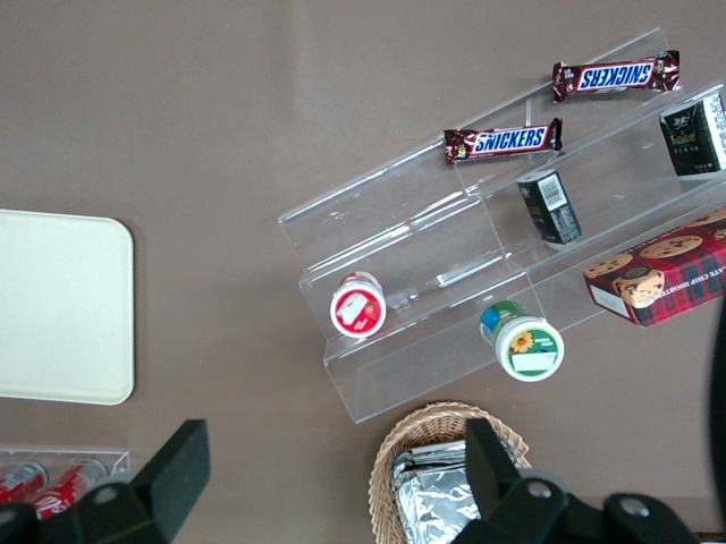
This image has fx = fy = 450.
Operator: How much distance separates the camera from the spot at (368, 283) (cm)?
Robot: About 42.2 cm
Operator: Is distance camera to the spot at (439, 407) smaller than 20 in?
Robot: No
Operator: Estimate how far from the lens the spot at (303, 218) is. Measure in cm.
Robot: About 56.9 cm
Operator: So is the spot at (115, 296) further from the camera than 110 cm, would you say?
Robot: No
